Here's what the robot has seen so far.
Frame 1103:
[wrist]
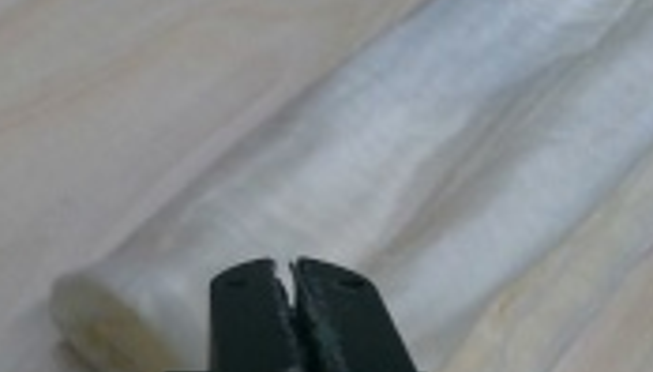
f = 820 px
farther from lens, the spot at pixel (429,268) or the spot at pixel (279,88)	The spot at pixel (279,88).
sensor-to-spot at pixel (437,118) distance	18.9 cm.
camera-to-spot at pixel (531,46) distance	20.4 cm.
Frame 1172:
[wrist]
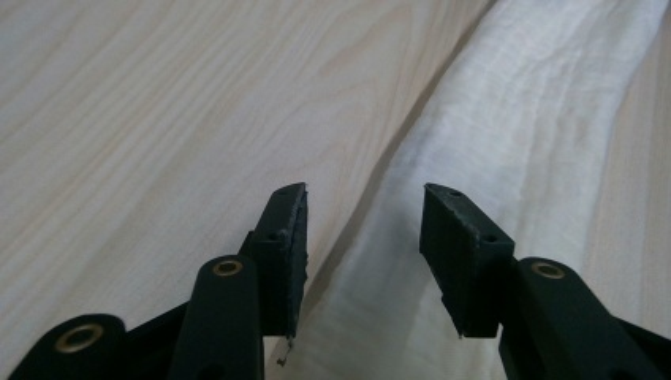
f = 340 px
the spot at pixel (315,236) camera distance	12.9 cm.
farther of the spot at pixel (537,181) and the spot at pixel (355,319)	The spot at pixel (537,181).
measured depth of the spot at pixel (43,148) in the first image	17.4 cm.
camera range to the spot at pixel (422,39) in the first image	20.0 cm.
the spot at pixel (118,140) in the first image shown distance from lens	18.0 cm.
